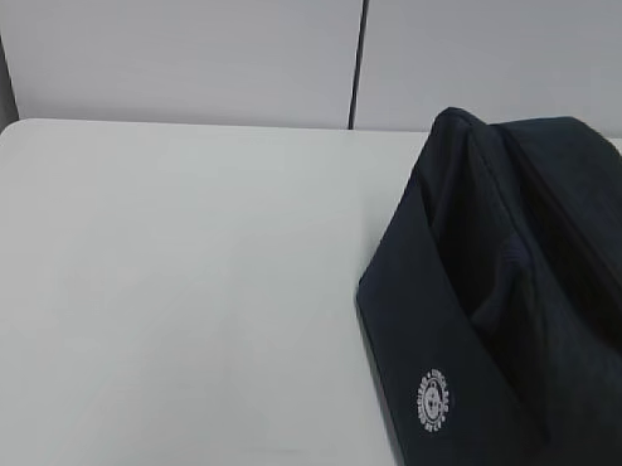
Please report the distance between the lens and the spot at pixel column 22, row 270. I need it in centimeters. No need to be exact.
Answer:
48 centimeters
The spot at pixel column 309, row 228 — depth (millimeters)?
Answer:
538 millimeters
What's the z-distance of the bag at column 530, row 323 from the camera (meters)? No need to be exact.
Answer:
0.29 meters
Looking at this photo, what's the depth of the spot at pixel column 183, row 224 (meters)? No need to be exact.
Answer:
0.53 meters
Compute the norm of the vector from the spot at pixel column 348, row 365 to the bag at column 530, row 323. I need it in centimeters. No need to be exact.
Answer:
17 centimeters
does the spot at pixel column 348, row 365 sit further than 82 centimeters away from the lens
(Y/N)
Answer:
N
